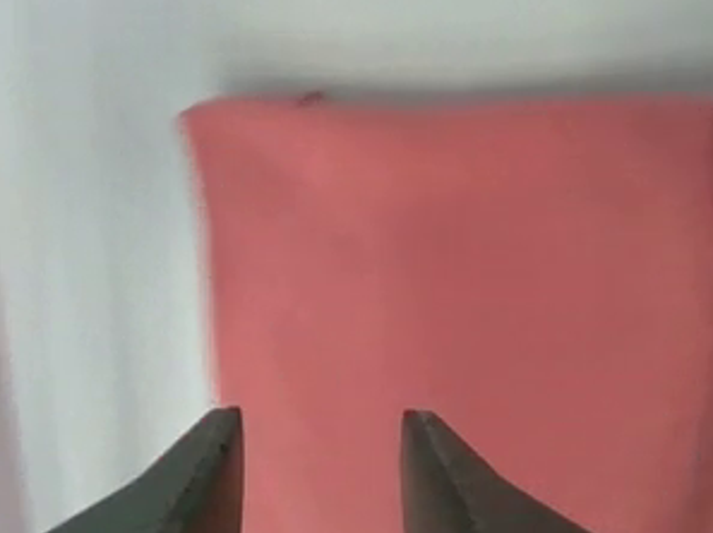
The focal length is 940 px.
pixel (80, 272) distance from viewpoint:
61.6 cm
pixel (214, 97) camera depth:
44.6 cm
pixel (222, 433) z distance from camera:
13.0 cm
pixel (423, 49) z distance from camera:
33.4 cm
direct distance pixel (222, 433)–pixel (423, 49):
23.1 cm
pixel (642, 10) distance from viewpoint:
26.5 cm
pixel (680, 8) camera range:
25.6 cm
